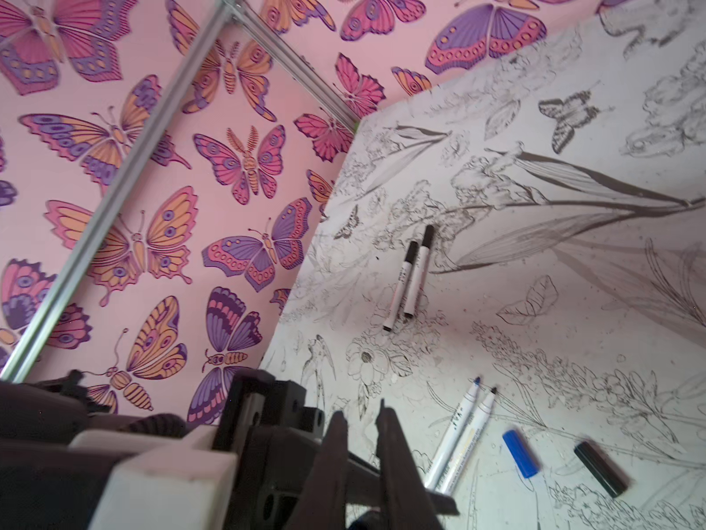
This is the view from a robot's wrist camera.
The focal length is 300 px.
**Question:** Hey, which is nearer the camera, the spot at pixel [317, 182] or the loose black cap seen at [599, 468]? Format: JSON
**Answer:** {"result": "loose black cap seen at [599, 468]"}

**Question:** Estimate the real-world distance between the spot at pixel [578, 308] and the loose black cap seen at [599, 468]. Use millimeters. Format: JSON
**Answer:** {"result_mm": 124}

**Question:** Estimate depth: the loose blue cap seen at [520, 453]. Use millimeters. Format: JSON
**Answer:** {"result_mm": 266}

